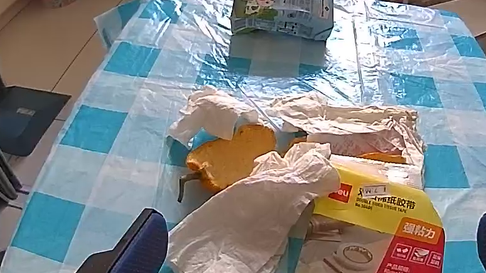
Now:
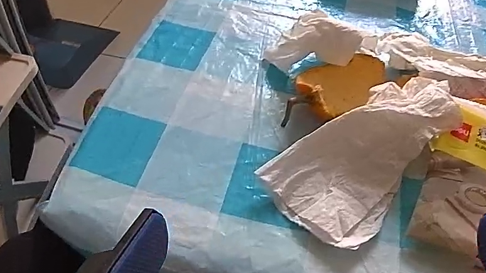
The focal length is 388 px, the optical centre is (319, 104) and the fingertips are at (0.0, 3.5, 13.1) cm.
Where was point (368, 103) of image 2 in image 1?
[250, 174]
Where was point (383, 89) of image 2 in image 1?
[266, 159]
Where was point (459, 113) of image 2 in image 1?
[336, 176]
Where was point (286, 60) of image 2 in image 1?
[185, 136]
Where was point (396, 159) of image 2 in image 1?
[277, 225]
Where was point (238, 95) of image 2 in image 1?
[145, 174]
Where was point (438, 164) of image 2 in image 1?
[316, 227]
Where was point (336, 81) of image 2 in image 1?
[227, 153]
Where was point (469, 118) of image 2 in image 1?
[349, 178]
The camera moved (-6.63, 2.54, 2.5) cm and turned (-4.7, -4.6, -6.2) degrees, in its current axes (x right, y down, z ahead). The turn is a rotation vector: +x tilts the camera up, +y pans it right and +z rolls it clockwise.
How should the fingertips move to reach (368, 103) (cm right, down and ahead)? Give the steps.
Same point in image 1: (250, 174)
Lens distortion: small
Corrected for the turn = (250, 174) rotated by (4.7, 4.6, 6.2) degrees = (277, 135)
Parallax in x = 277 − 368 = -91 px
Pixels from centre = 277 − 319 = -42 px
Depth = (focal length × move right − pixels from centre × move ahead) / parallax = (388 × (-6.63) − (-42) × 2.5) / (-91) = (-2572.44 − (-105)) / (-91) = -2467.44 / (-91) = 27.1 cm
Right of the camera = (x − centre x) × depth / focal length = (368 − 319) × 27.1 / 388 = 3.4 cm
Down from the camera = (y − centre y) × depth / focal length = (103 − 104) × 27.1 / 388 = -0.1 cm
Offset = (right, down, depth) − fingertips = (3.4, -0.1, 27.1) − (0.0, 3.5, 13.1) = (3.4, -3.6, 14.0) cm
If I closed now, would that point be between the fingertips? no
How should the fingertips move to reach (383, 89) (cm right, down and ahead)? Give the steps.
Same point in image 1: (266, 159)
Lens distortion: small
Corrected for the turn = (266, 159) rotated by (4.7, 4.6, 6.2) degrees = (294, 122)
Parallax in x = 294 − 383 = -89 px
Pixels from centre = 294 − 319 = -25 px
Depth = (focal length × move right − pixels from centre × move ahead) / parallax = (388 × (-6.63) − (-25) × 2.5) / (-89) = (-2572.44 − (-62.5)) / (-89) = -2509.94 / (-89) = 28.2 cm
Right of the camera = (x − centre x) × depth / focal length = (383 − 319) × 28.2 / 388 = 4.7 cm
Down from the camera = (y − centre y) × depth / focal length = (89 − 104) × 28.2 / 388 = -1.1 cm
Offset = (right, down, depth) − fingertips = (4.7, -1.1, 28.2) − (0.0, 3.5, 13.1) = (4.7, -4.6, 15.1) cm
If I closed now, would that point be between the fingertips? no
